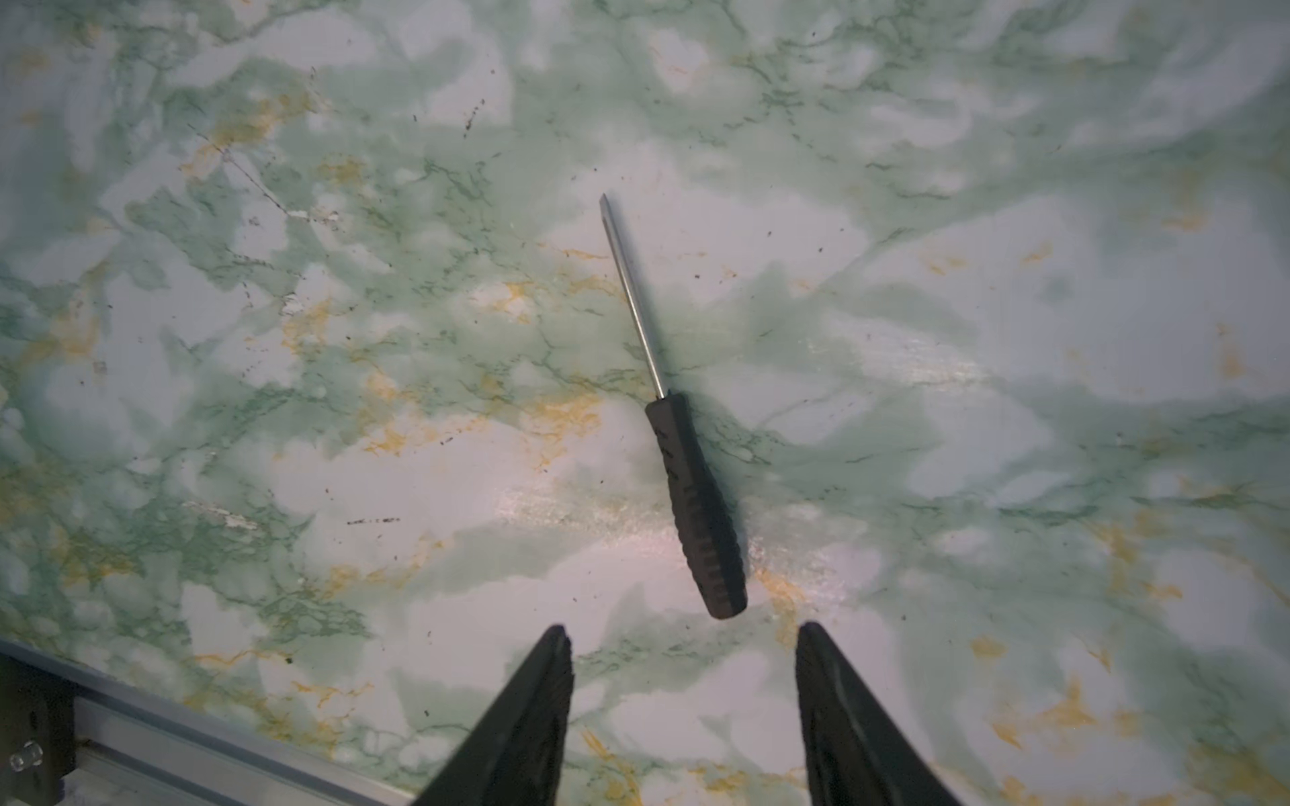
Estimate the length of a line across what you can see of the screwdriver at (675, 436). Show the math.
Actual span ≈ 14.7 cm
Endpoints: (601, 196), (732, 616)
Span in pixels = √((732 - 601)² + (616 - 196)²) = 440 px
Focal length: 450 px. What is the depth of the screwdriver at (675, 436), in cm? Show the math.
Distance = focal length · actual span / span in pixels = 450 · 14.7 / 440 = 15.0 cm
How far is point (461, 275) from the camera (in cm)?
17.9
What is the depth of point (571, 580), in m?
0.183
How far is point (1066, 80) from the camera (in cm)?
13.6
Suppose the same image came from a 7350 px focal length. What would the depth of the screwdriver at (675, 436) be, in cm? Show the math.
Distance = focal length · actual span / span in pixels = 7350 · 14.7 / 440 = 245.6 cm
